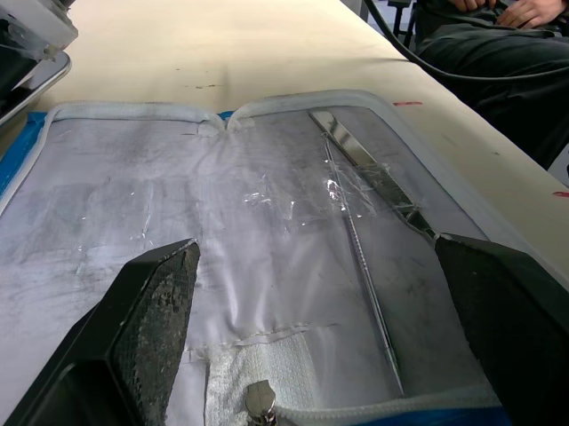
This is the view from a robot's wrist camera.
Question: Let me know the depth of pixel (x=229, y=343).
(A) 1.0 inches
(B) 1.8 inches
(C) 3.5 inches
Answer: (C)

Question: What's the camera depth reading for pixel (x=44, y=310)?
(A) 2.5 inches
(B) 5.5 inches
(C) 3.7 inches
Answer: (C)

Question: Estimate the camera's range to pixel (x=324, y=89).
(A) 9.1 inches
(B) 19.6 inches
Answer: (A)

